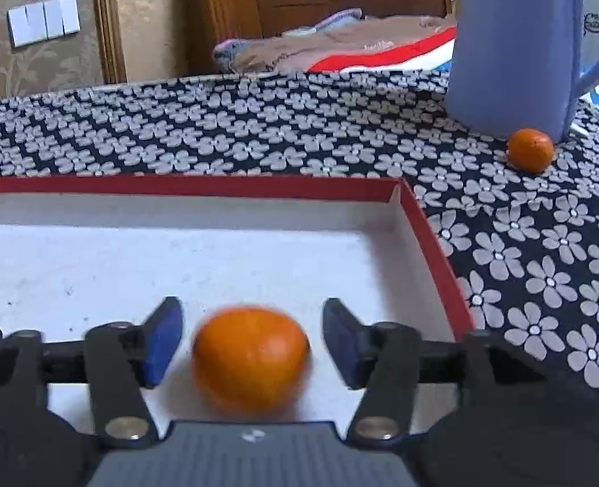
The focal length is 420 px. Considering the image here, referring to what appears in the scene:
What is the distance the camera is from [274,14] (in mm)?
1215

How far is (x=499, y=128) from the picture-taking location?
1.312ft

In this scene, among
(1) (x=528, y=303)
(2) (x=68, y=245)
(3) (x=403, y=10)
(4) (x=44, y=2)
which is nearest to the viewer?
(1) (x=528, y=303)

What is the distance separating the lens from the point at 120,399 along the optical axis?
0.209 feet

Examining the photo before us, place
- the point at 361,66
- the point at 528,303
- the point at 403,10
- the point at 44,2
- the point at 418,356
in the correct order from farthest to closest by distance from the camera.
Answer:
the point at 403,10 → the point at 361,66 → the point at 44,2 → the point at 528,303 → the point at 418,356

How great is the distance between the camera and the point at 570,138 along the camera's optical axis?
1.349 feet

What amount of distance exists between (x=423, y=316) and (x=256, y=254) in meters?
0.098

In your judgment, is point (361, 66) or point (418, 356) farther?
point (361, 66)

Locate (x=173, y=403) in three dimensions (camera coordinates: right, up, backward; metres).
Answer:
(-0.049, -0.065, -0.158)

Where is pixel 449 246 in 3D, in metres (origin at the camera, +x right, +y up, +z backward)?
(0.090, -0.003, -0.243)

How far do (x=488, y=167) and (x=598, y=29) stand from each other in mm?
3344

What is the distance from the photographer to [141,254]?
9.11 inches

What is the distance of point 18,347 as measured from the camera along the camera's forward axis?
0.241 feet

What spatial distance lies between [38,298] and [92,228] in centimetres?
6.4

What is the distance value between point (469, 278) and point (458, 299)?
61 mm

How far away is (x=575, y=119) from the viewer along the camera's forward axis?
0.471m

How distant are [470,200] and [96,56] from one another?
99.1 cm

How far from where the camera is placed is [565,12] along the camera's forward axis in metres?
0.325

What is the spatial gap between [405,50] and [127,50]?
2.829 feet

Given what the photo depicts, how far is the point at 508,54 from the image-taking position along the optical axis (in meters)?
0.367

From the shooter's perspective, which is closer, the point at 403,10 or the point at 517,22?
the point at 517,22

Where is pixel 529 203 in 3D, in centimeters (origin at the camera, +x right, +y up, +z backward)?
(17.1, 2.6, -28.3)

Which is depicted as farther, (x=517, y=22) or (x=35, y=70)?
(x=35, y=70)
